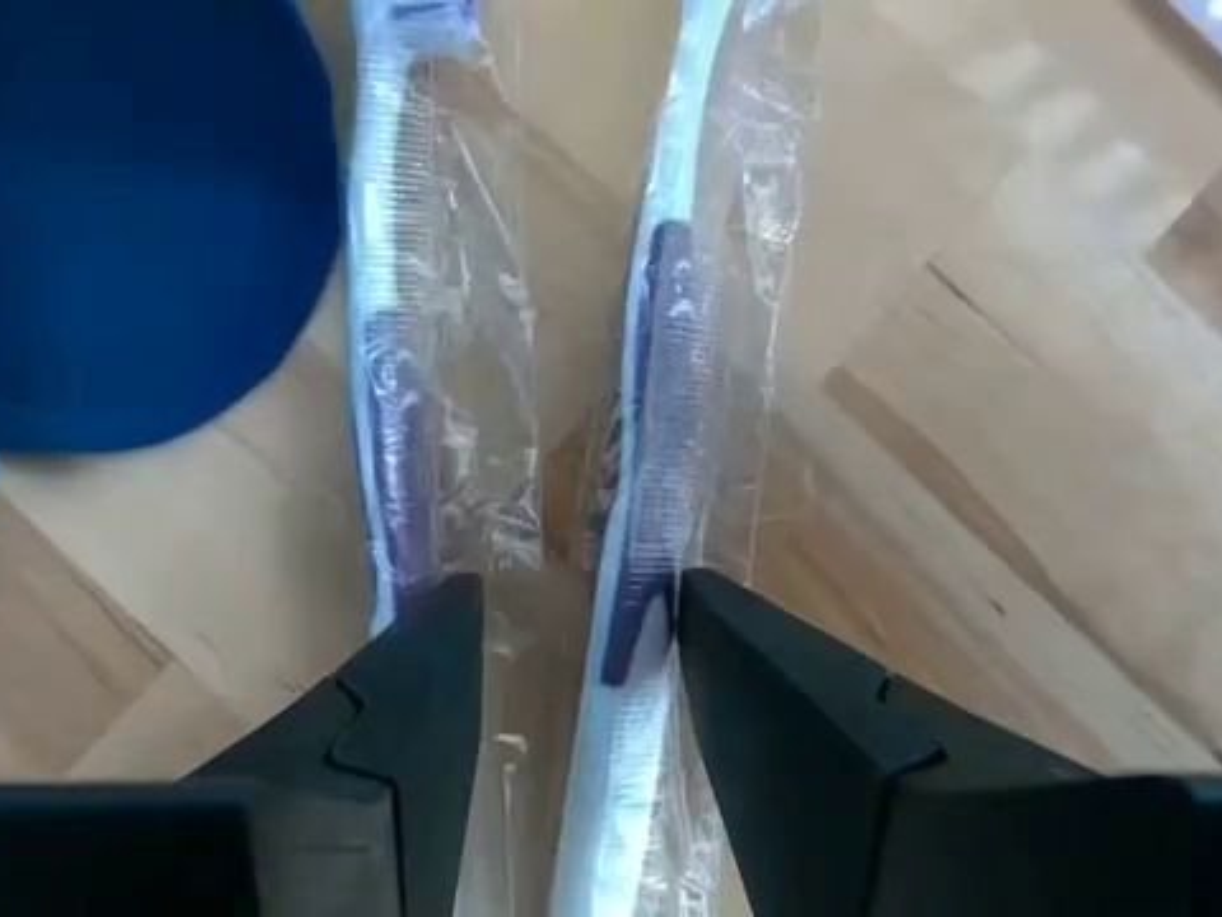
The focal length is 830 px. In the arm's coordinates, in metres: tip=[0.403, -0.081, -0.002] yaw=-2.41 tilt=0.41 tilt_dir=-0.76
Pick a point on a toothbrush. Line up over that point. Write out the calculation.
Toothbrush: at (627, 701)
Spot straight below the gripper: (595, 599)
Error right in the image ≈ 0.004 m
Error up in the image ≈ -0.013 m
Image right, in the arm's axes = (cos(yaw), sin(yaw)) = (cos(-2.41), sin(-2.41)) = (-0.744, -0.668)
Image up, in the arm's axes = (-sin(yaw), cos(yaw)) = (0.668, -0.744)
Move = error right × image right + error up × image up = 0.004 × (-0.744, -0.668) + (-0.013) × (0.668, -0.744) = (-0.012, 0.007) m
New position = tip + move = (0.403, -0.081) + (-0.012, 0.007) = (0.391, -0.074) m
Length of the move = √((-0.012)² + 0.007²) = 0.014 m
Lined up before the move (within 0.02 m)? 0.014 < 0.02, so yes
